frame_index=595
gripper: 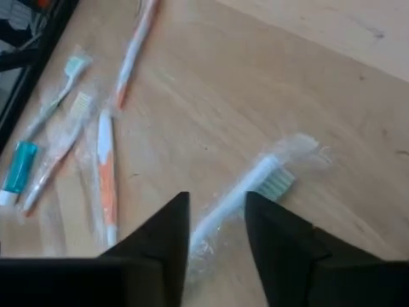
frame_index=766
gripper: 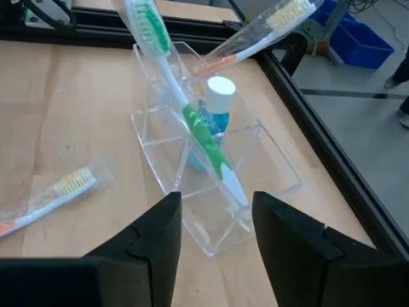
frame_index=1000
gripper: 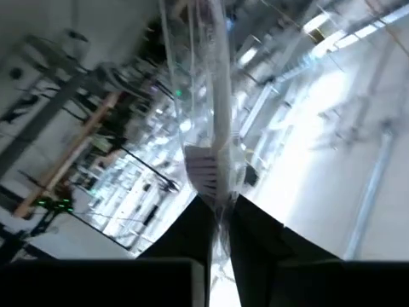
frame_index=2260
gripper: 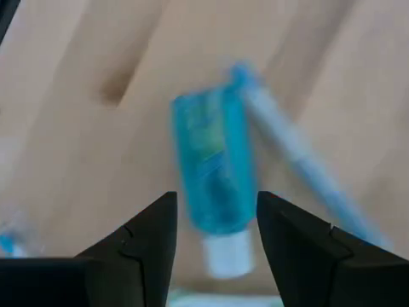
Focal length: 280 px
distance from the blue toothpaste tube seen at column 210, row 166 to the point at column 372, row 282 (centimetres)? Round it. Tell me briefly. Around 10 cm.
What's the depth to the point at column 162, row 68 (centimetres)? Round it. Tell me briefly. About 16 cm from the camera.
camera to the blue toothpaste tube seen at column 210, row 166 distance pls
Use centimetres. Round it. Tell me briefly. Maybe 15 cm.
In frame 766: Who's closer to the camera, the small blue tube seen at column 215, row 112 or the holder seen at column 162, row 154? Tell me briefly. The small blue tube, I think.
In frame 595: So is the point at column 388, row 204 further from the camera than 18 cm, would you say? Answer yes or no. no
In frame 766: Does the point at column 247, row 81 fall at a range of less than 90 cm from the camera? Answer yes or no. yes
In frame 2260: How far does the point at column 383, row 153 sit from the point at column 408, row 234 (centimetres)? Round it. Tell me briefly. Around 4 cm, point to point.
